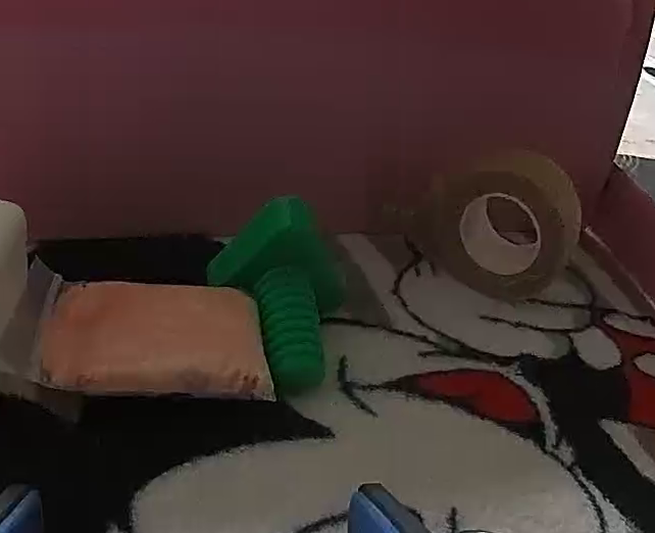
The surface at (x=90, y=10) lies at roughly 20.0 cm from the camera.
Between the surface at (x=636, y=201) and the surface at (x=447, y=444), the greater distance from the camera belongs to the surface at (x=636, y=201).
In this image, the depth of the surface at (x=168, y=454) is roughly 17.1 cm.
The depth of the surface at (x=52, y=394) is 17.6 cm.
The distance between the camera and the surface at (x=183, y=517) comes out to 15.7 cm.
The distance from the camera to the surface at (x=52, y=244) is 23.7 cm.
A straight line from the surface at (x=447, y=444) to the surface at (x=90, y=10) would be 15.3 cm long.
